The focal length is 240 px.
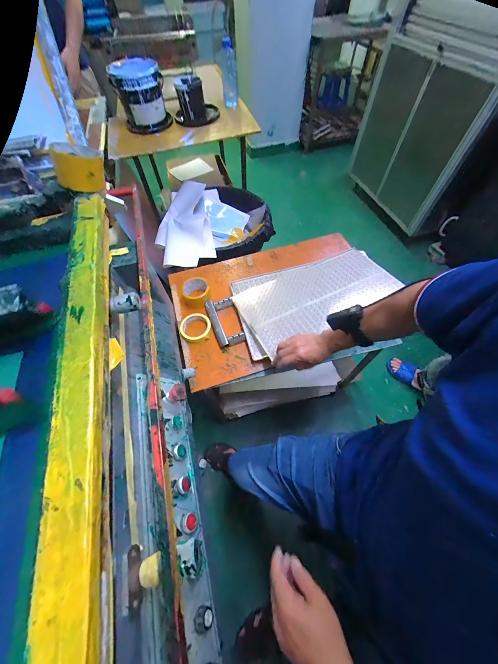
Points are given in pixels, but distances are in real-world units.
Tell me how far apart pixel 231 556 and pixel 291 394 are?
0.699 m

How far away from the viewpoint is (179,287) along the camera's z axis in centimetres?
86.3

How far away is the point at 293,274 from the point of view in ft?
2.707

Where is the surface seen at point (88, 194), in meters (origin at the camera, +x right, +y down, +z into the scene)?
(-0.302, -0.260, 0.451)

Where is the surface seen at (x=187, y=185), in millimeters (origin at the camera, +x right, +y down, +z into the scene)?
(-310, -742, 1207)

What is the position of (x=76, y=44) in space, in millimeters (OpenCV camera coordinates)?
(-950, -1578, 1314)

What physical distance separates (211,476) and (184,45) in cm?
206.5

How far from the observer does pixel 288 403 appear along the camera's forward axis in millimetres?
1143

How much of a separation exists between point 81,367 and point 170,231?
3.259ft

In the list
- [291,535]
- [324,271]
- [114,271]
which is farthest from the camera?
[291,535]

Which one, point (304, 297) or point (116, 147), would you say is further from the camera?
point (116, 147)

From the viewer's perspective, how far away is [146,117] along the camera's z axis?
42.73 inches

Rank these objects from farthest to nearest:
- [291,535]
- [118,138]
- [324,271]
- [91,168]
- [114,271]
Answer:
[118,138] → [291,535] → [324,271] → [114,271] → [91,168]

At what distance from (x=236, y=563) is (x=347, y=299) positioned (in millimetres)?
1124

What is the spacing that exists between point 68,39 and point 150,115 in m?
0.781

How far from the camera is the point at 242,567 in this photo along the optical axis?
0.964 m

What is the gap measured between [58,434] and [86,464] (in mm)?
46

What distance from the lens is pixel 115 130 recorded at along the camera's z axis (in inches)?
43.91

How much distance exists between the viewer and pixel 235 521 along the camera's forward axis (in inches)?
41.15

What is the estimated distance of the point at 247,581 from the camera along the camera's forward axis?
938mm

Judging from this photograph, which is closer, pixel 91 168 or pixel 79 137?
pixel 91 168

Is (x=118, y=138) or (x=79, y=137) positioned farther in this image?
(x=118, y=138)

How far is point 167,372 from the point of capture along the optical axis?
572 millimetres
